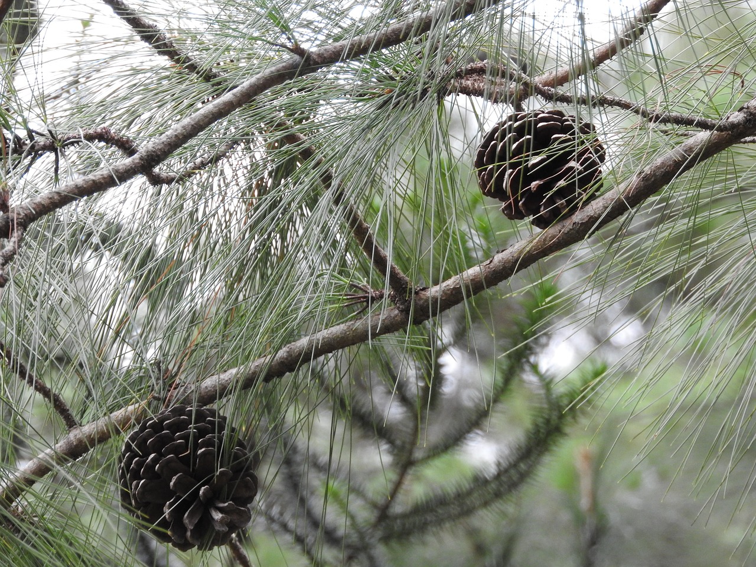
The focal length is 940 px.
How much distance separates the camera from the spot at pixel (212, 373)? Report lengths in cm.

49.2 cm.

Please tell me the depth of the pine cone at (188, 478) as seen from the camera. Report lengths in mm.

452 mm.

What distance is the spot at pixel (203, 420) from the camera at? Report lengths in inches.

18.4 in.

